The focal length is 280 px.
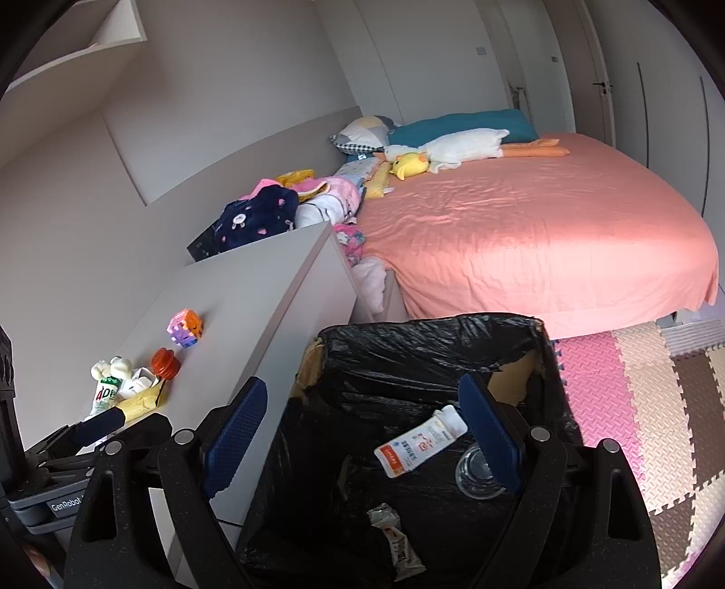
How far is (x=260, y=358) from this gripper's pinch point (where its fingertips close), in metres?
0.211

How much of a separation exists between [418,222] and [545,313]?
0.561 meters

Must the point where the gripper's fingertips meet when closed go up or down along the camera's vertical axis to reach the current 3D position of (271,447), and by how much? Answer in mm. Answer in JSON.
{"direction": "down", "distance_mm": 137}

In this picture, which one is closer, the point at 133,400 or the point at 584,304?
the point at 133,400

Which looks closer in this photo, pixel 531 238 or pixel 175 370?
pixel 175 370

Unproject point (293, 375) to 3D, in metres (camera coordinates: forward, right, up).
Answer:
(0.361, -0.093, -0.095)

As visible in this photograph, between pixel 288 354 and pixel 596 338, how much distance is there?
1133 millimetres

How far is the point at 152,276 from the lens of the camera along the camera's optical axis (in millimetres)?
581

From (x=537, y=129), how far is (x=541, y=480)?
4300 millimetres

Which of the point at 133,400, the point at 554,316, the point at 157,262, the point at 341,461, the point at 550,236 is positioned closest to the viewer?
the point at 133,400

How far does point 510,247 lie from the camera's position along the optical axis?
2.451ft

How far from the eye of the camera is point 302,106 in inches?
52.97

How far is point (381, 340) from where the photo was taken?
0.378 metres

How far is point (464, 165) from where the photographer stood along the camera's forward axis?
4.266 ft

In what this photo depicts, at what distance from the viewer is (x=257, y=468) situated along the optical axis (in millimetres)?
265

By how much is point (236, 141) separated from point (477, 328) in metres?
1.076

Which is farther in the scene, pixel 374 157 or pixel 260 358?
pixel 374 157

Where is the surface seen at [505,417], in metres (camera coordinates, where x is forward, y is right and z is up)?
(0.078, 0.047, -0.037)

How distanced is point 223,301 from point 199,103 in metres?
0.839

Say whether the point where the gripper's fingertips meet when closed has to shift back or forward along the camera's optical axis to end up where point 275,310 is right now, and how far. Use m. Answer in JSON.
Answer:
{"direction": "forward", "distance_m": 0.208}

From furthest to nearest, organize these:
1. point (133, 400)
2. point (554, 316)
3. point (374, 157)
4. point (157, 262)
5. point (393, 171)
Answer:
point (374, 157) > point (393, 171) > point (554, 316) > point (157, 262) > point (133, 400)

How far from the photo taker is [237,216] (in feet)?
2.297

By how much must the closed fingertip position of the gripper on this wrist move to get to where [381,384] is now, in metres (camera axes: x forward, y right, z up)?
(0.296, 0.028, -0.088)

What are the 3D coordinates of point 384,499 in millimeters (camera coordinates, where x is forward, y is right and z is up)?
(369, 35, -313)

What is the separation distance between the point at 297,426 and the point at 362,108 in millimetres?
2963

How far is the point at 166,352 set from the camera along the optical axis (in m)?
0.301

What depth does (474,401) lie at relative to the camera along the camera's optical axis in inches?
3.67
